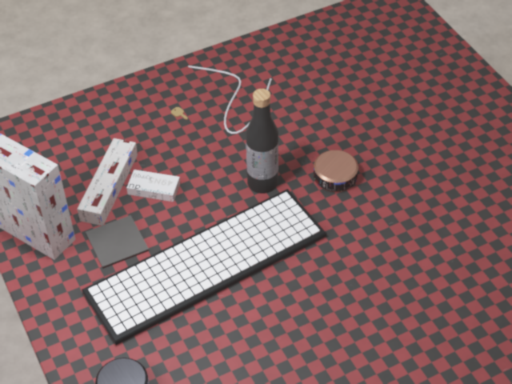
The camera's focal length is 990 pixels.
[request] how far between the bottle near (262, 146) and the box near (107, 182)
Report lengths in meters. A rough figure will do. Tell me briefly.
[reply] Looks like 0.3 m.
[request] How far would I have to move to get from the tile near (117, 242) to point (410, 98) in a straight line, in meters? A rough figure will do. Tell me briefly.
[reply] roughly 0.7 m
[request] I'd like the distance from the camera to the box near (107, 182). Report lengths in meters. A rough figure will do. Tell me briefly.
[reply] It's 1.9 m away.
